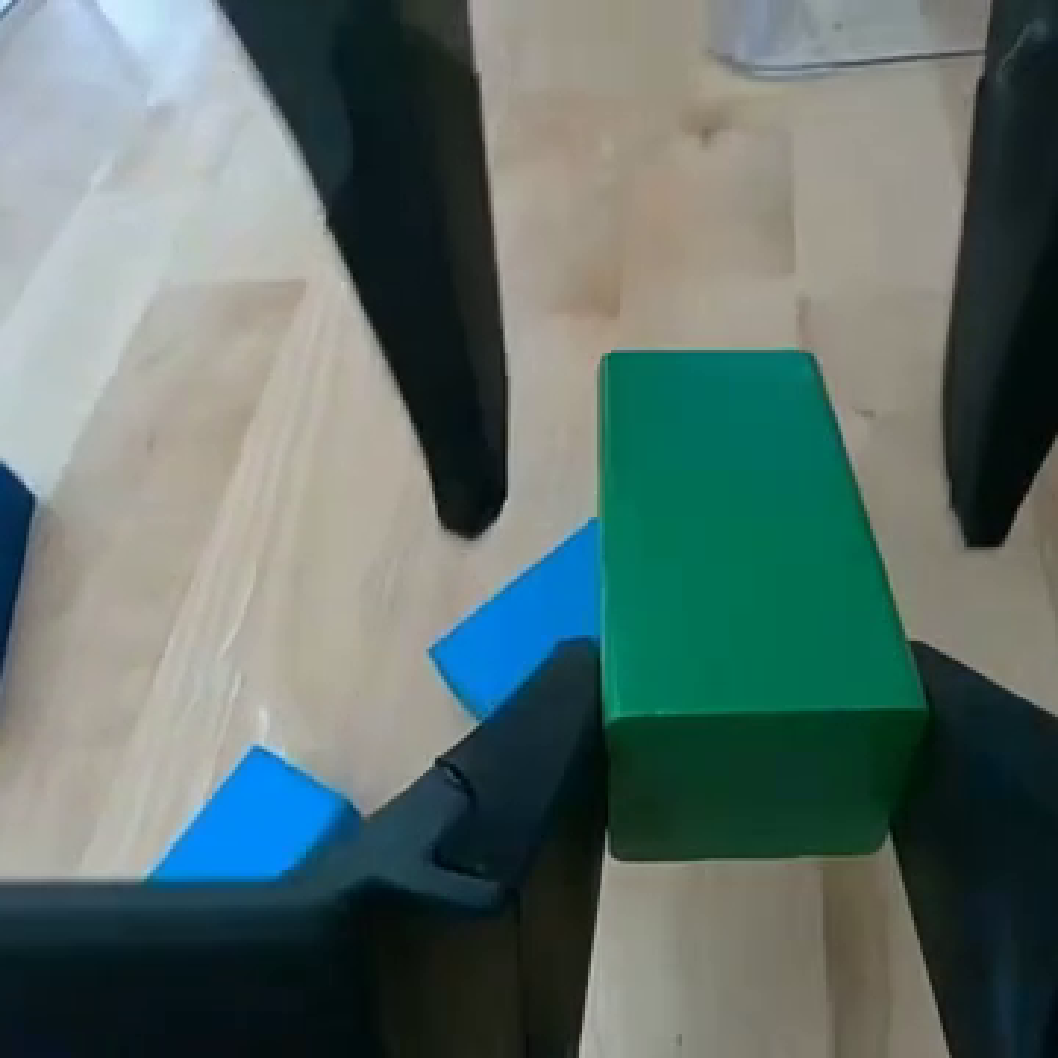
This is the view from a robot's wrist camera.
Compute the depth of the green block @ x=762, y=689 in camera coordinates.
8.6 cm
gripper aperture needed for the green block @ x=762, y=689?
2.8 cm
